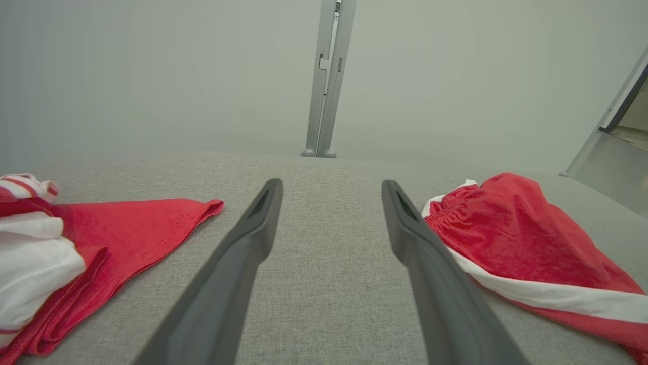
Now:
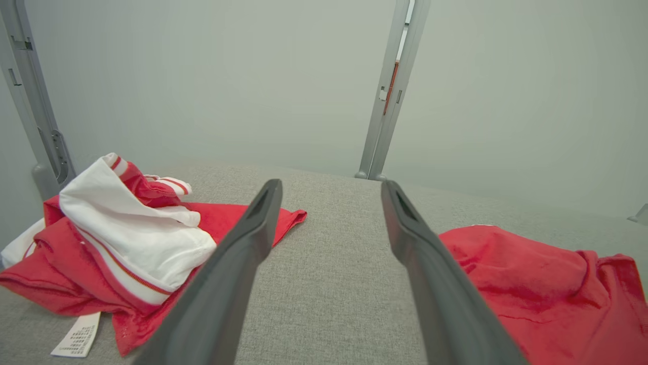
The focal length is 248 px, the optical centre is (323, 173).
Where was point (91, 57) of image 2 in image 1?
out of view
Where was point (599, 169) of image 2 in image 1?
[532, 130]
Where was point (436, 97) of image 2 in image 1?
[378, 64]
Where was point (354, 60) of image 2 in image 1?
[286, 24]
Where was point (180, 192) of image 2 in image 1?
[24, 195]
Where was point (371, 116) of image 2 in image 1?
[313, 88]
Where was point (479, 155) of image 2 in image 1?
[424, 123]
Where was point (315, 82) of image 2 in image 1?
[245, 51]
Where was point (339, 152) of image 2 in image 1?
[282, 129]
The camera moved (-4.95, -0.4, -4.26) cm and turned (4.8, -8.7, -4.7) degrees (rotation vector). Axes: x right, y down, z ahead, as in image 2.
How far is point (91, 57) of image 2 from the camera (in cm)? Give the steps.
In image 1: out of view, so can't triangulate
Depth: about 66.1 cm
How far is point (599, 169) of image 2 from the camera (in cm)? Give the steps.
In image 1: (532, 130)
Lens distortion: too large to triangulate
Depth: about 74.6 cm
